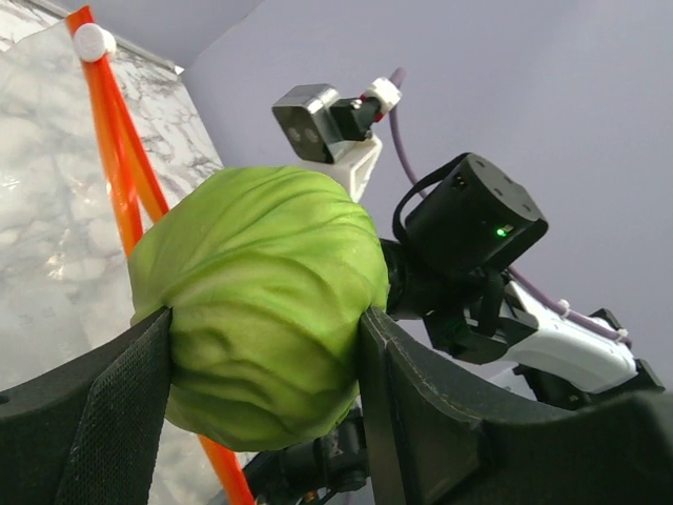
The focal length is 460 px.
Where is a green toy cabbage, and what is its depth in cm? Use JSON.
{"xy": [260, 262], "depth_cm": 12.8}
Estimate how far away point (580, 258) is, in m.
0.724
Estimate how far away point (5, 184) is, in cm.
47.0
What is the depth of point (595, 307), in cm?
72.2
